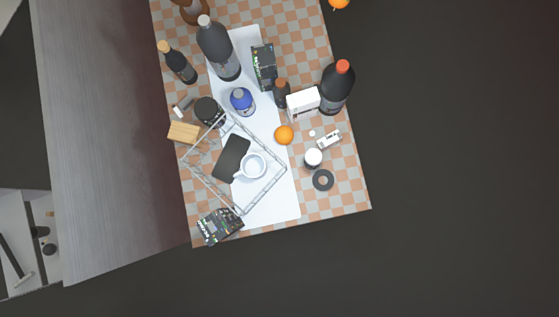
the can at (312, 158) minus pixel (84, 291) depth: -96.9cm
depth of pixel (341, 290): 184.4cm
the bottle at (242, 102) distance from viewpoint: 98.8cm
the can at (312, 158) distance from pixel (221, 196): 33.8cm
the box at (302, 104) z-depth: 92.2cm
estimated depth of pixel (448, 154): 191.2cm
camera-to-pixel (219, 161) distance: 108.1cm
